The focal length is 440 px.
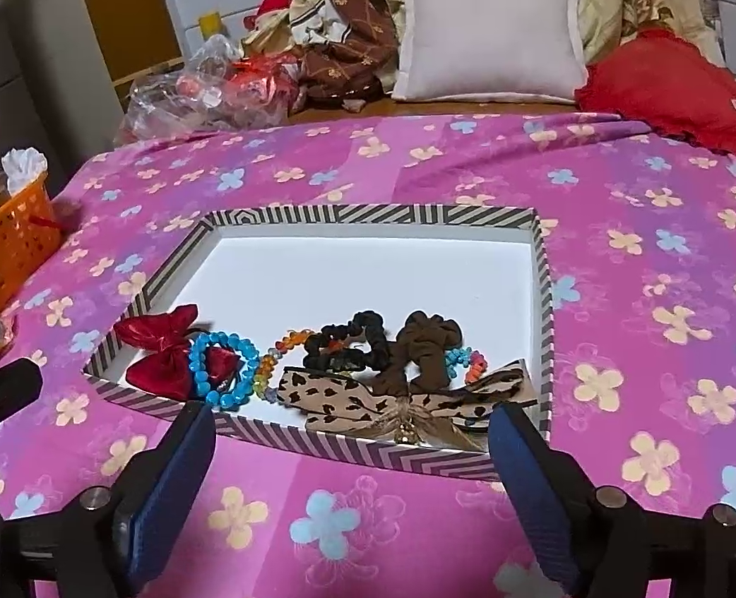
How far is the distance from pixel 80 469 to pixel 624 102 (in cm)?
85.5

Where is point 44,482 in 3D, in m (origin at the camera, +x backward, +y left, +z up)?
(-0.250, 0.251, -0.146)

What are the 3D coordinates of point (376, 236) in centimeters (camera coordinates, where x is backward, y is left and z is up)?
(-40.6, -0.8, 5.8)

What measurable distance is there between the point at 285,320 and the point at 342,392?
0.114 metres

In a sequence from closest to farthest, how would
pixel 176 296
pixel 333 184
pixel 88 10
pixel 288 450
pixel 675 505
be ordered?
pixel 675 505
pixel 288 450
pixel 176 296
pixel 333 184
pixel 88 10

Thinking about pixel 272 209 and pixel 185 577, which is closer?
pixel 185 577

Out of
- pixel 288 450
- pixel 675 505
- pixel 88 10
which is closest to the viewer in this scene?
pixel 675 505

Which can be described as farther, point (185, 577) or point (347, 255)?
point (347, 255)

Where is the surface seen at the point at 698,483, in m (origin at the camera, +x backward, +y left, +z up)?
(-0.185, -0.197, -0.108)

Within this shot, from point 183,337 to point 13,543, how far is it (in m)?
0.267

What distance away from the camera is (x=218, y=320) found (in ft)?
1.175

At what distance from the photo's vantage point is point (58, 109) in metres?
1.303

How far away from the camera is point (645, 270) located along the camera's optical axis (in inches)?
12.74

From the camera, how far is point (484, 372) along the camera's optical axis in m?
0.278

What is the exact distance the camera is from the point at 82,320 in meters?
0.398

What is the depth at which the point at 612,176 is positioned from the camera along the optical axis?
44.5 cm

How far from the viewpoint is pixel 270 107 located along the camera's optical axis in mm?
811

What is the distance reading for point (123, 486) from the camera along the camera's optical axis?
0.248ft

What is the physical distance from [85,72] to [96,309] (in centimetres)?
135.9

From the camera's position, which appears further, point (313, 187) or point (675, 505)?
point (313, 187)

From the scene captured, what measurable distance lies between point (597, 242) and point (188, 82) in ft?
3.161

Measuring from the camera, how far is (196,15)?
1021 millimetres

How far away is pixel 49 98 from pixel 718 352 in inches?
80.06
